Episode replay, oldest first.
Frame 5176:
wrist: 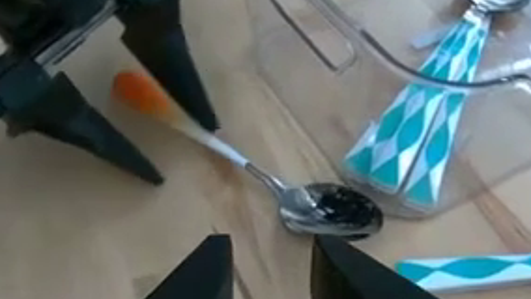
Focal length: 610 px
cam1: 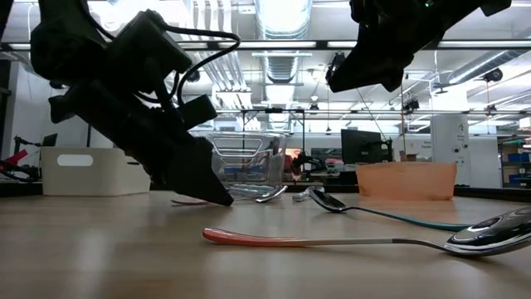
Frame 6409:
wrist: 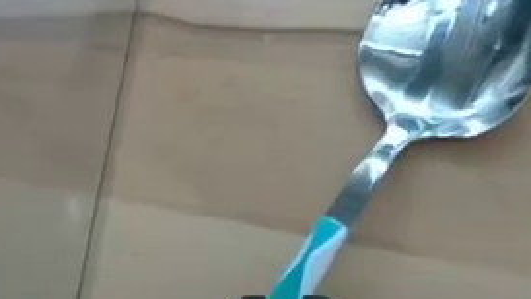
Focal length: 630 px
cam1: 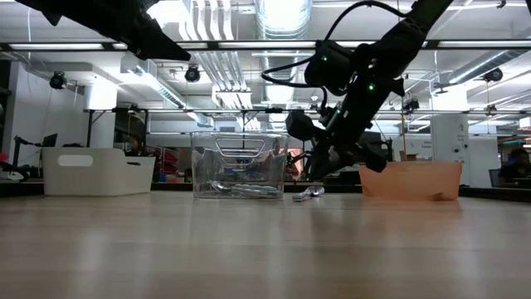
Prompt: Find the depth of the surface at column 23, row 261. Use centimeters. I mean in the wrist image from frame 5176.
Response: 28 centimetres from the camera.

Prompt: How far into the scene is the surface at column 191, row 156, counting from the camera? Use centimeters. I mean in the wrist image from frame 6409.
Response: Roughly 17 centimetres.

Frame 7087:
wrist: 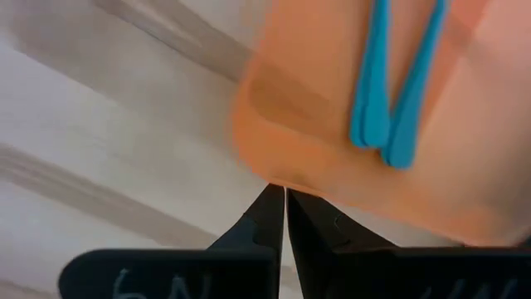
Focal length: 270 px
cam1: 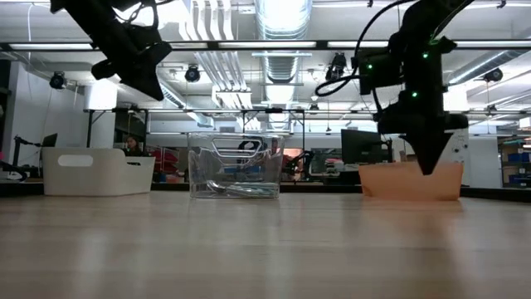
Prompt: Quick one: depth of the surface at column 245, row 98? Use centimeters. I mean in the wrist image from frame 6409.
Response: 17 centimetres from the camera.

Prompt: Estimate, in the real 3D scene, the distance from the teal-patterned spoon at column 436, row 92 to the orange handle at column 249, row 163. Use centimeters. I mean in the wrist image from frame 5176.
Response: About 10 centimetres, straight-line.

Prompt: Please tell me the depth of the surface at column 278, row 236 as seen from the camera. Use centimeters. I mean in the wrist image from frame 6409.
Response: Close to 15 centimetres.

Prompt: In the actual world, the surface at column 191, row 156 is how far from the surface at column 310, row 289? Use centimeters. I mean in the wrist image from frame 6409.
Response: Around 5 centimetres.

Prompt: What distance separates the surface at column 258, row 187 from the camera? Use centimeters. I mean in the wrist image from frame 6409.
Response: Roughly 16 centimetres.

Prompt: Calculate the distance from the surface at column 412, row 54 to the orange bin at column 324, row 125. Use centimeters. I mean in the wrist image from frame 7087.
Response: It's about 6 centimetres.

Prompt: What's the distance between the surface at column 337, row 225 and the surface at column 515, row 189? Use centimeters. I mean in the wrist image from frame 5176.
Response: Around 9 centimetres.

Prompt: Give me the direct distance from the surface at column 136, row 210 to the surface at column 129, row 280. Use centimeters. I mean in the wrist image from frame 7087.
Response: roughly 13 centimetres

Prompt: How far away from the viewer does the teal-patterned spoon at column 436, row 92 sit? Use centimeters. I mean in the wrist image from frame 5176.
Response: The depth is 32 centimetres.

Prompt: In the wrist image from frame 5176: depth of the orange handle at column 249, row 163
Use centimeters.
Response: About 31 centimetres.

